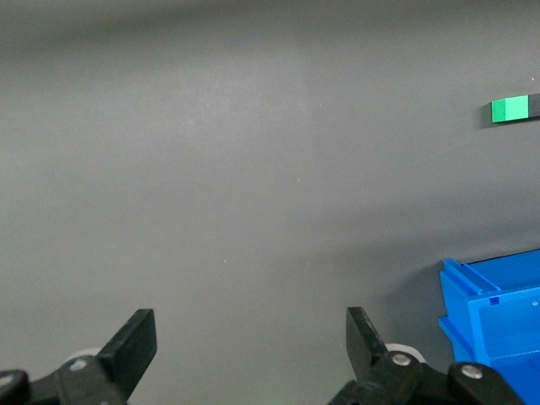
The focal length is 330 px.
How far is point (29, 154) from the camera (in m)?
0.621
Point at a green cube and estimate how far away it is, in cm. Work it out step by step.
Position in the image: (510, 109)
Edges: (508, 98), (512, 120)
Size in the image = sqrt((512 - 508)^2 + (120 - 98)^2) = 22 px
Real size ≈ 3.5 cm
Depth = focal length * real size / size in the image = 330 * 3.5 / 22 = 52.5 cm
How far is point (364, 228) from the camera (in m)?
0.601
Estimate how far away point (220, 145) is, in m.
0.590
